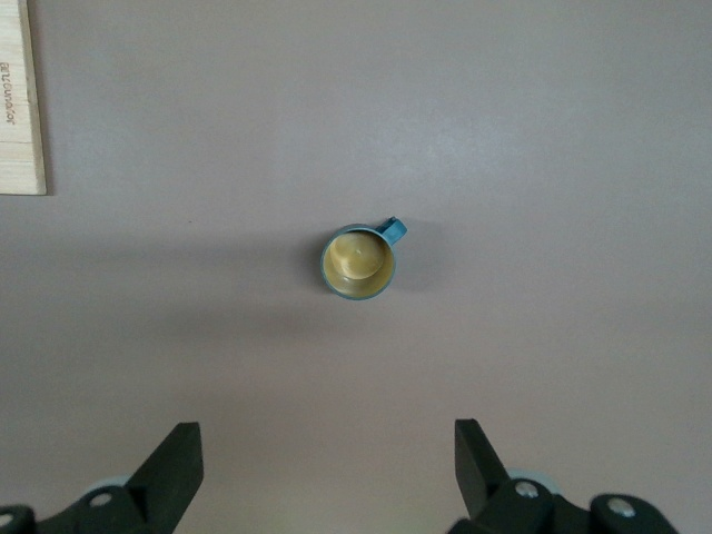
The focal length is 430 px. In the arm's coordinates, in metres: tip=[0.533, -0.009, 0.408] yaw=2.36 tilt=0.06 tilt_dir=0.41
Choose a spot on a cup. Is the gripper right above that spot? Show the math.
Cup: at (359, 255)
Spot straight below the gripper: (354, 261)
Offset right in the picture ≈ 0.008 m
Offset up in the picture ≈ 0.008 m
Picture right, in the arm's axes = (cos(yaw), sin(yaw)) = (cos(2.36), sin(2.36)) = (-0.710, 0.704)
Picture up, in the arm's axes = (-sin(yaw), cos(yaw)) = (-0.704, -0.710)
Move = offset right × picture right + offset up × picture up = 0.008 × (-0.710, 0.704) + 0.008 × (-0.704, -0.710) = (-0.011, 0.000) m
Goal = tip + move = (0.533, -0.009) + (-0.011, 0.000) = (0.522, -0.009) m
Length of the move = √((-0.011)² + 0.000²) = 0.011 m
Lined up (within 0.02 m)? 0.011 < 0.02, so yes
